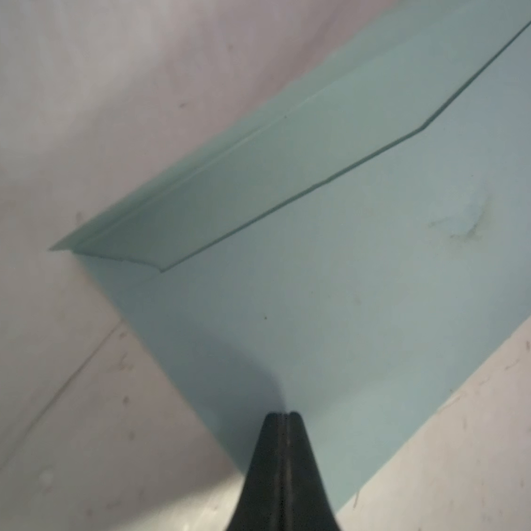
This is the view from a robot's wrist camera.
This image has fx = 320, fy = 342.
Work out how far the pale green envelope seen at 379,267 is from the camera's viewpoint. Answer in centimetres. A rough figure will do. -> Roughly 11 centimetres
Must the jaws be moved left so they line up with the pale green envelope seen at 379,267? -> No
How far up or down in the gripper frame must the TCP shift to be aligned with the pale green envelope seen at 379,267 (centimetres)? A rough figure will do. -> Up by 4 centimetres
